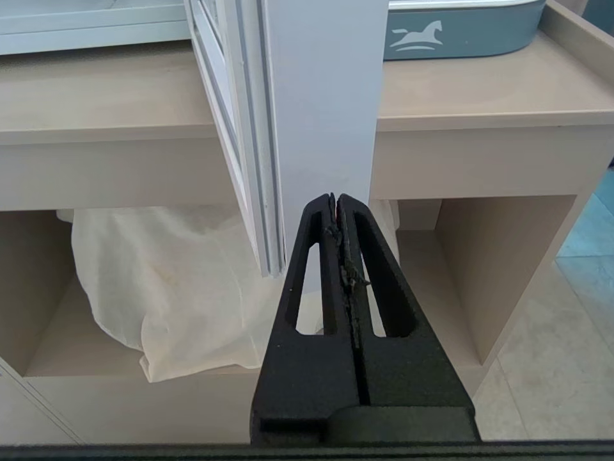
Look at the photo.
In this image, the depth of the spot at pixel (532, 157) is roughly 411 mm.
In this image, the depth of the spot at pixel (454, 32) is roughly 438 mm.
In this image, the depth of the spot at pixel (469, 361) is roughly 735 mm.
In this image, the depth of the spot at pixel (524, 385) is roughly 1111 mm.
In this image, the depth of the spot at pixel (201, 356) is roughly 715 mm.
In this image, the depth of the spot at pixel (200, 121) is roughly 373 mm.
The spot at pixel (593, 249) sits 1439 mm from the camera.
